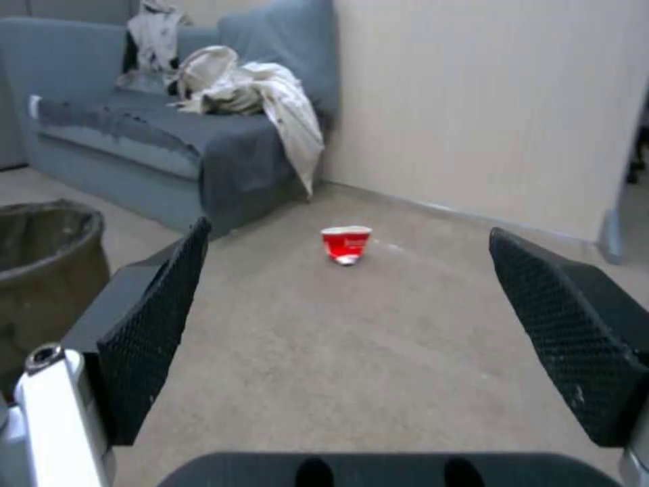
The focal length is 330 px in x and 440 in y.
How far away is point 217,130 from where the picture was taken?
3.598ft

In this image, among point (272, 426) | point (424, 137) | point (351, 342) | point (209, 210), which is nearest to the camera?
point (272, 426)

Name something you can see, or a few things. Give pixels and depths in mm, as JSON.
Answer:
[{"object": "squashed red cup", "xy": [345, 243], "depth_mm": 1038}]

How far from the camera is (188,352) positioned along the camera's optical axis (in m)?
0.726

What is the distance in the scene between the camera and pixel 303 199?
1491mm

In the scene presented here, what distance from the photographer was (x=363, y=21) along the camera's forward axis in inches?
56.09

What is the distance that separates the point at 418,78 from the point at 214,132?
842 mm

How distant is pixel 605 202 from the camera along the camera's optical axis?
1.169m

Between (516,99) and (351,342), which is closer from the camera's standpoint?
(351,342)

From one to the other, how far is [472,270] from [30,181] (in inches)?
79.02

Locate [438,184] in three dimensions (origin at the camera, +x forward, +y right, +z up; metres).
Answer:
(1.439, 0.489, 0.201)

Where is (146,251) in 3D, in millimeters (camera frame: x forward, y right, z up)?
(1084, -590, -13)

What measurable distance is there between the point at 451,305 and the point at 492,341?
0.445 ft

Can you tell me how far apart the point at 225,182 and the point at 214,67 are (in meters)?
0.625

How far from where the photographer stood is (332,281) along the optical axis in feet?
3.163

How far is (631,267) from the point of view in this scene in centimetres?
108.0

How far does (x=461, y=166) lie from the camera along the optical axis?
137.5 cm

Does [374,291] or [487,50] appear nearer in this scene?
[374,291]
